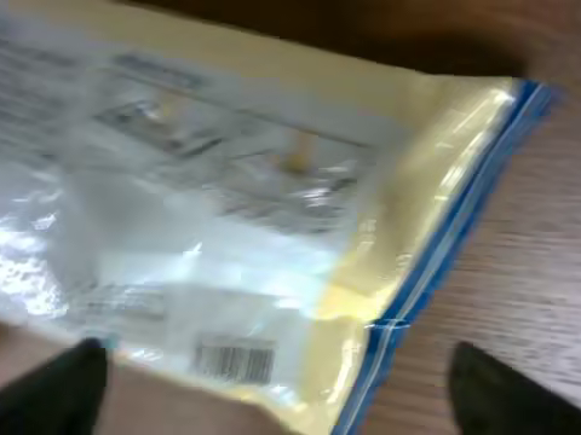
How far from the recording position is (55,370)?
7.3 cm

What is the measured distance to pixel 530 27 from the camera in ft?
0.292

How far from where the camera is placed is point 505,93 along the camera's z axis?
8.9 centimetres

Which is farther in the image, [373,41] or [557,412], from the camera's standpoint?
[373,41]

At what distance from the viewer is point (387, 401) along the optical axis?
0.489ft

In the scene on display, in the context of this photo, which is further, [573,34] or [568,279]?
[568,279]

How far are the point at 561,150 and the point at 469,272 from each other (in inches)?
1.61

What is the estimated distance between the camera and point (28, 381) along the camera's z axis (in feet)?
0.222

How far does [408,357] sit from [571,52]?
0.330 feet

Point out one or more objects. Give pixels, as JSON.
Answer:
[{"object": "barcode", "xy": [235, 359]}]

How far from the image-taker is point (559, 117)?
9.6 centimetres

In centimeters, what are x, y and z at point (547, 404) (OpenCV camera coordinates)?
(4.2, 3.0, 6.5)

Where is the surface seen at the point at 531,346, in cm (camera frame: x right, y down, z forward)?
(7.5, 4.0, 12.5)

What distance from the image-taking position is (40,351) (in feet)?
0.625

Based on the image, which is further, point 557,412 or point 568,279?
point 568,279

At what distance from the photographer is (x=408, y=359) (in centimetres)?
13.8

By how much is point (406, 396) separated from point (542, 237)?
0.249 ft

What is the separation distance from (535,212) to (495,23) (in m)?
0.049
